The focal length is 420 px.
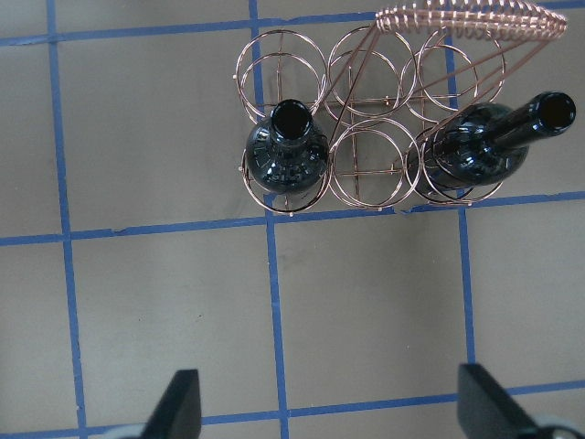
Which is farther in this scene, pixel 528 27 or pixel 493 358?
pixel 493 358

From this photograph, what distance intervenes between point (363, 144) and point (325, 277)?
0.17m

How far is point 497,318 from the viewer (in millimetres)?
526

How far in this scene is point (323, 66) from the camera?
516mm

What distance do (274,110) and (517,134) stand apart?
170 mm

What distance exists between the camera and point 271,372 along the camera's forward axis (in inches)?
20.34

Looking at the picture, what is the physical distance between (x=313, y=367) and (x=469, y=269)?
0.23 m

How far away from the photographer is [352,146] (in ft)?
1.69

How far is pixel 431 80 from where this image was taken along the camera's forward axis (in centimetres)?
52.2

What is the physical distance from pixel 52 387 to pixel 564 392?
634mm

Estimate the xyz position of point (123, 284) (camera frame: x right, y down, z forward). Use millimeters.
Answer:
(-210, 82, 509)

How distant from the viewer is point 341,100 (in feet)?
1.69

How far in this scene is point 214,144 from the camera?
0.51 metres

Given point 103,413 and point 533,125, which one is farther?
point 103,413

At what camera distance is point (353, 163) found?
0.52 metres

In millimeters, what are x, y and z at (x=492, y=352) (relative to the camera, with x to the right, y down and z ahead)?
(242, 169, 526)

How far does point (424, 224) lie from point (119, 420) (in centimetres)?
44.2

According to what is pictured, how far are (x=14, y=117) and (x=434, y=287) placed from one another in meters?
0.55

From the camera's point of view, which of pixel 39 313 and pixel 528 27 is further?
pixel 39 313

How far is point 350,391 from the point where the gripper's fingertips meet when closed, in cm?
39.6

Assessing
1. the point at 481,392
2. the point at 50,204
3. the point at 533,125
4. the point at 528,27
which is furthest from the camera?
the point at 50,204

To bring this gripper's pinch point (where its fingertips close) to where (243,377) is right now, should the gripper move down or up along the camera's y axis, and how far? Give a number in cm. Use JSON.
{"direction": "down", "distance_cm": 13.6}

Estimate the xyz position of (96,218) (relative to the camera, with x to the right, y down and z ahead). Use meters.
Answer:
(-0.242, 0.001, 0.507)

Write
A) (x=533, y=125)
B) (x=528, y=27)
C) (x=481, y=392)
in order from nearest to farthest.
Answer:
(x=481, y=392) → (x=528, y=27) → (x=533, y=125)

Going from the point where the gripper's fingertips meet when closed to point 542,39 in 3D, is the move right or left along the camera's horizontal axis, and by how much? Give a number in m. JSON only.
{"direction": "right", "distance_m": 0.108}

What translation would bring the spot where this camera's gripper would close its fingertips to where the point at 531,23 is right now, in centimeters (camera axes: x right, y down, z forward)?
(10.0, -15.2, 4.0)

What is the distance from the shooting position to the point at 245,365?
516 mm
